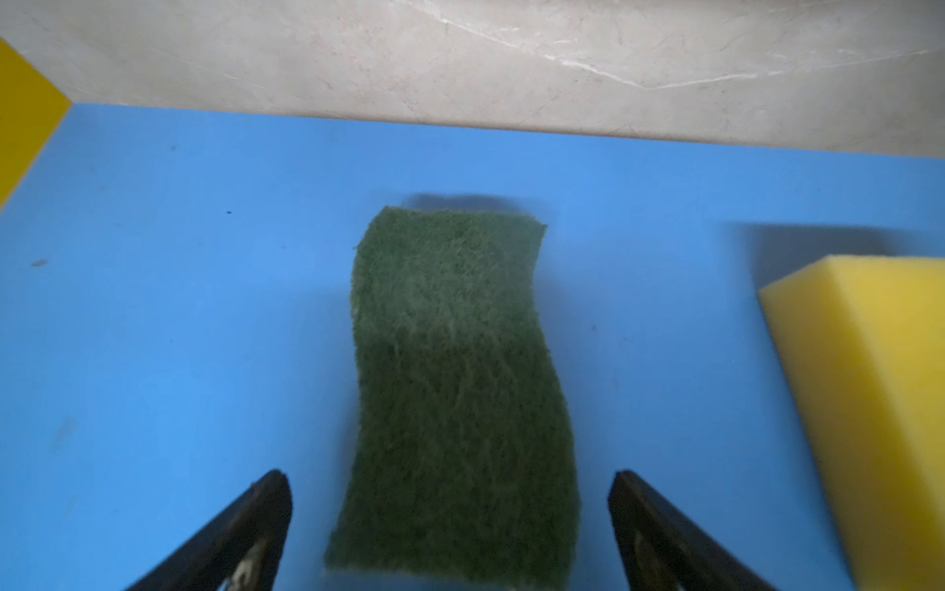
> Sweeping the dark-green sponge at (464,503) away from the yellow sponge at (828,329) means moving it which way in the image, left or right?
Left.
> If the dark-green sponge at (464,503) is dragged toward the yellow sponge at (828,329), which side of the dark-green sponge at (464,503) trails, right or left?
Left.
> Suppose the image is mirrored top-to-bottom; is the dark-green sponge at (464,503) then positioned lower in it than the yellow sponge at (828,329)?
No.
